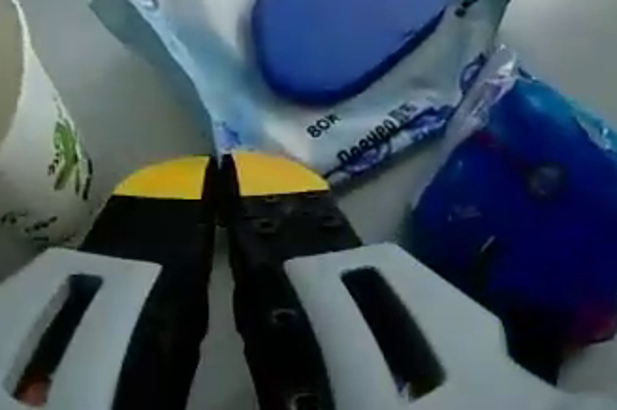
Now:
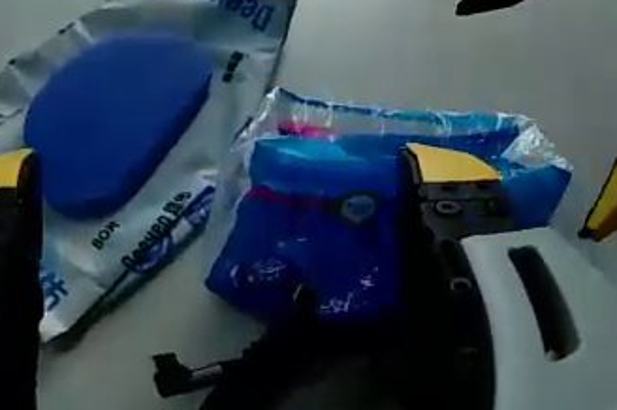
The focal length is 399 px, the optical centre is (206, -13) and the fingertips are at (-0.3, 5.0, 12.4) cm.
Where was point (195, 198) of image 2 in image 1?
[418, 114]
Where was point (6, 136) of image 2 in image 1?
[235, 3]
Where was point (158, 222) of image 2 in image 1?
[383, 125]
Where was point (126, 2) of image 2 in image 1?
out of view
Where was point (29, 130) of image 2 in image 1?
[260, 7]
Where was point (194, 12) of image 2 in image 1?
out of view
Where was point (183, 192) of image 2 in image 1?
[409, 104]
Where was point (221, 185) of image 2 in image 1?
[452, 114]
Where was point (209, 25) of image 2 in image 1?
out of view
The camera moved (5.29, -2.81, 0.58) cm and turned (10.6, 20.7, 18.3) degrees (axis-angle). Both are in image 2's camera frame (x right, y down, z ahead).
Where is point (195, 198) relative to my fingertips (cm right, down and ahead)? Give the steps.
Same point in image 1: (418, 114)
Lens distortion: too large to triangulate
Depth by eye ~ 14.7 cm
Right of the camera ~ -0.5 cm
Down from the camera ~ 8.6 cm
From the fingertips = (right, down, depth) - fingertips = (-0.5, 8.6, 14.7) - (-0.3, 5.0, 12.4) = (-0.2, 3.6, 2.3) cm
Would the fingertips close on that exact spot? no
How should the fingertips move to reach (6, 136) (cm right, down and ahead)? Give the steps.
Same point in image 1: (235, 3)
Lens distortion: too large to triangulate
Depth by eye ~ 16.6 cm
Right of the camera ~ -9.7 cm
Down from the camera ~ 7.2 cm
From the fingertips = (right, down, depth) - fingertips = (-9.7, 7.2, 16.6) - (-0.3, 5.0, 12.4) = (-9.4, 2.2, 4.2) cm
Would the fingertips close on that exact spot? no
